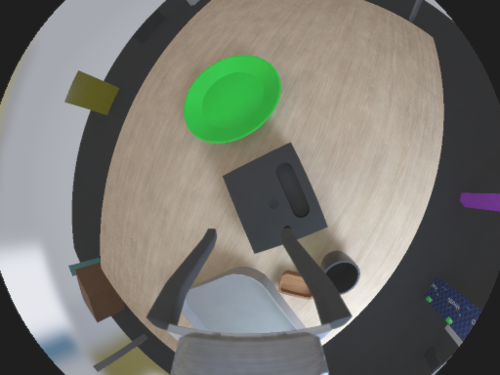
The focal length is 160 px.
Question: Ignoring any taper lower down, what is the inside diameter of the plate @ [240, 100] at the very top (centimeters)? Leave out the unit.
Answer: 23.2

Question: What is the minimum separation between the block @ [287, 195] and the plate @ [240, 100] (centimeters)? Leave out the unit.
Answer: 5.5

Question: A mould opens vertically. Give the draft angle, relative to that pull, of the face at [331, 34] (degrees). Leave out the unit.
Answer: 90

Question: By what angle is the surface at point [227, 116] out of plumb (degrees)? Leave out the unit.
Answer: 90

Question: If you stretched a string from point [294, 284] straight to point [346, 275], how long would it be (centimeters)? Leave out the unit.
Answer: 10.7

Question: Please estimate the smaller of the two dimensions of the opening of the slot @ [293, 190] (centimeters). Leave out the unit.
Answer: 2.9

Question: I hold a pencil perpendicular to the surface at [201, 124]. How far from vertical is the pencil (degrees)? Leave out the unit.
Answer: 30

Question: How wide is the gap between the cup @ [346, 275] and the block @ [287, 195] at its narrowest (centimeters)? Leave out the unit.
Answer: 5.7

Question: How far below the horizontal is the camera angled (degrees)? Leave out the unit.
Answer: 73

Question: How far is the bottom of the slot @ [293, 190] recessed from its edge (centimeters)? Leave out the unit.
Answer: 2.3

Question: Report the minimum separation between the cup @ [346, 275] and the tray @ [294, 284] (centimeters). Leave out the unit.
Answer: 1.2

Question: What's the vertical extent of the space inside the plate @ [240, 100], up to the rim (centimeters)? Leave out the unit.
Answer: 2.3

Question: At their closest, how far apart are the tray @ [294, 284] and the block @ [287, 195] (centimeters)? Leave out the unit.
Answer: 6.8

